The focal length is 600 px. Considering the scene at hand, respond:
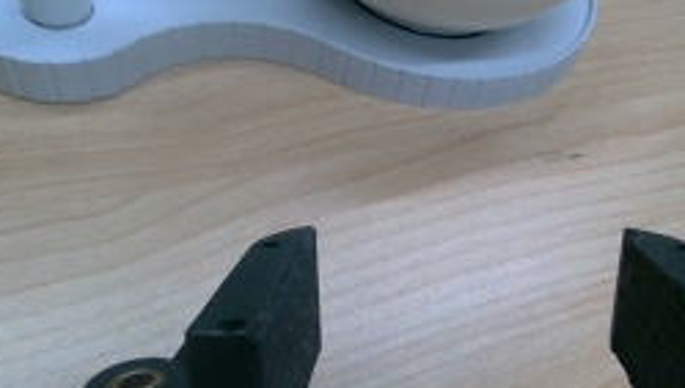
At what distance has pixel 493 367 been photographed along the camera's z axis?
0.165 metres

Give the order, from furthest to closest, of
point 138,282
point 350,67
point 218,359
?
point 350,67, point 138,282, point 218,359

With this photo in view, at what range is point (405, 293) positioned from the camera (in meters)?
0.176

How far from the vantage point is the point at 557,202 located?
0.206 meters

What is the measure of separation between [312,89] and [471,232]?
0.257ft

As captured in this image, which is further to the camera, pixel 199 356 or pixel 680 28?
pixel 680 28

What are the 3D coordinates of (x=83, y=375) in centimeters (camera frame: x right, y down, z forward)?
(-6.3, 4.5, 15.1)

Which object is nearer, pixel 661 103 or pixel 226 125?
pixel 226 125

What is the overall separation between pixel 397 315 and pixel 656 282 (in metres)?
0.096

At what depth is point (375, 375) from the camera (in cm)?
15.9

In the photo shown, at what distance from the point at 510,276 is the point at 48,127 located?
15.0 centimetres

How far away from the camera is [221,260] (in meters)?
0.175

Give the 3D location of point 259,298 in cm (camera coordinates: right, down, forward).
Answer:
(-1.1, 1.4, 7.9)

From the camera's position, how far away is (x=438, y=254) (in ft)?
0.611

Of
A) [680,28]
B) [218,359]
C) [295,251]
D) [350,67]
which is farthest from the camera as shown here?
[680,28]

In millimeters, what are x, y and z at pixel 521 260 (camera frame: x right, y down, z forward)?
(58, 21, 189)

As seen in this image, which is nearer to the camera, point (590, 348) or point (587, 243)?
point (590, 348)

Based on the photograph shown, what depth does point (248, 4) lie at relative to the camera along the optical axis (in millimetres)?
223

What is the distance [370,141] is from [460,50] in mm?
52

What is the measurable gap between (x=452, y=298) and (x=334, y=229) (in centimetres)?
4.2

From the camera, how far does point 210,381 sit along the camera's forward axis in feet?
0.236

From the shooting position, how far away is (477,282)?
0.182m
